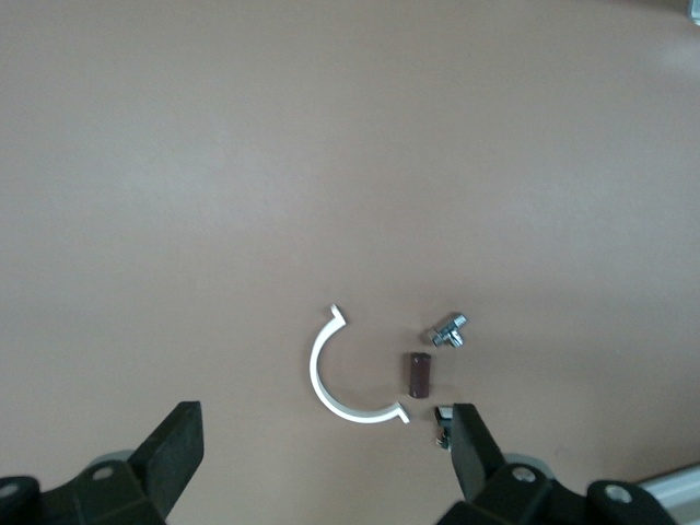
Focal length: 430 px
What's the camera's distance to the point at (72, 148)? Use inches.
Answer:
It's about 23.1 inches away.
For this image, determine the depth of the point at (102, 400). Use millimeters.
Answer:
Looks like 622 millimeters.
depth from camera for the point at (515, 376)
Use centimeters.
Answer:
63.5 centimeters or so.
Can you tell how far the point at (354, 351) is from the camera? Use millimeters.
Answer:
The depth is 624 millimeters.
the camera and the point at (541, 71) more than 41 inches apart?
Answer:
No
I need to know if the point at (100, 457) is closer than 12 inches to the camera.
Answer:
No
